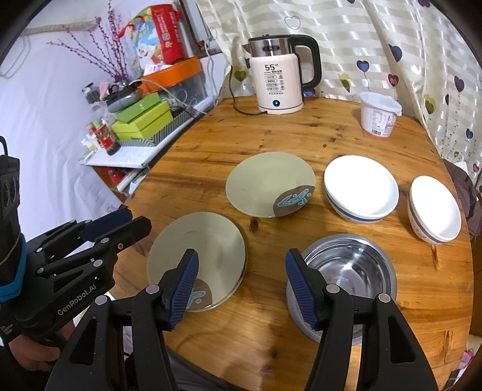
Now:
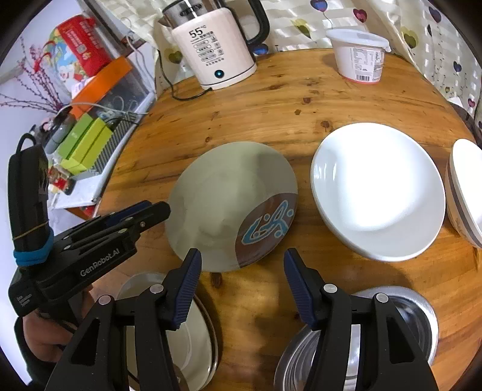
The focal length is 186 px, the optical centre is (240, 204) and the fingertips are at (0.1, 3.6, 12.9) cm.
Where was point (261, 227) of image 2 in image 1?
[290, 199]
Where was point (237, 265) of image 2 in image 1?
[274, 215]
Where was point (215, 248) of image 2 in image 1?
[259, 206]
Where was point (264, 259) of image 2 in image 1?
[290, 215]
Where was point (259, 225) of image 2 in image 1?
[289, 198]
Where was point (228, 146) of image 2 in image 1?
[278, 153]
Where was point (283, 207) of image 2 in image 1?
[305, 191]
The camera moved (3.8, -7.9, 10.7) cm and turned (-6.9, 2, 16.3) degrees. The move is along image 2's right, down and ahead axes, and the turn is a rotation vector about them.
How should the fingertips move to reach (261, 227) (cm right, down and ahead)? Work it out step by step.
Match in image 1: (290, 199)
Lens distortion: small
With the camera's turn undone = (290, 199) rotated by (6.9, -2, -16.3) degrees = (277, 164)
Shift in y = 164 - 227 = -63 px
Pixels from centre = 164 - 204 = -40 px
Depth = (focal length * move down - pixels from centre * move ahead) / shift = (186 * (-7.9) - (-40) * 10.7) / (-63) = (-1469.4 - (-428)) / (-63) = -1041.4 / (-63) = 16.5 cm
Right of the camera = (x - centre x) * depth / focal length = (261 - 240) * 16.5 / 186 = 1.9 cm
Down from the camera = (y - centre y) * depth / focal length = (227 - 204) * 16.5 / 186 = 2.0 cm
From the fingertips = (right, down, depth) - fingertips = (1.9, 2.0, 16.5) - (0.1, 3.6, 12.9) = (1.8, -1.6, 3.6) cm
Is that point where the fingertips would close? no
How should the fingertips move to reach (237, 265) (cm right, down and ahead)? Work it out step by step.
Match in image 1: (274, 215)
Lens distortion: small
With the camera's turn undone = (274, 215) rotated by (6.9, -2, -16.3) degrees = (266, 184)
Shift in y = 184 - 265 = -81 px
Pixels from centre = 184 - 204 = -20 px
Depth = (focal length * move down - pixels from centre * move ahead) / shift = (186 * (-7.9) - (-20) * 10.7) / (-81) = (-1469.4 - (-214)) / (-81) = -1255.4 / (-81) = 15.5 cm
Right of the camera ≈ -0.3 cm
Down from the camera ≈ 5.4 cm
From the fingertips = (right, down, depth) - fingertips = (-0.3, 5.4, 15.5) - (0.1, 3.6, 12.9) = (-0.4, 1.8, 2.6) cm
Is that point where the fingertips would close? no
